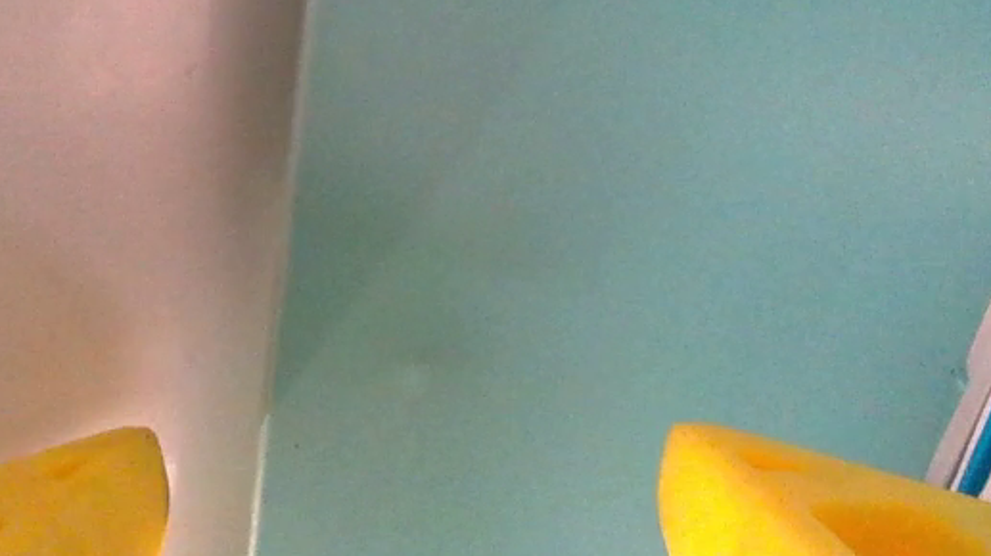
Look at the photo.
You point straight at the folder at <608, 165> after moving 35 mm right and 17 mm up.
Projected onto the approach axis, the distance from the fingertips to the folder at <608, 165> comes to 53 mm.
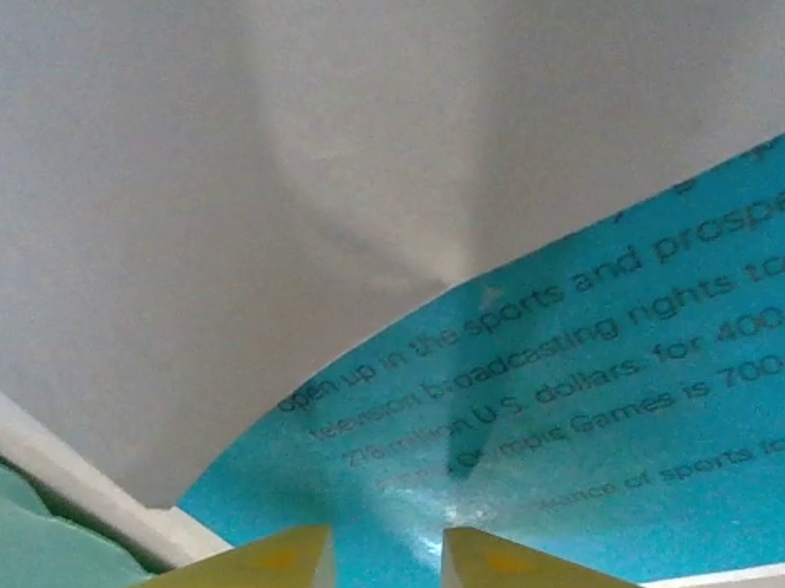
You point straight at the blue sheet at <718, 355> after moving 32 mm right and 40 mm up.
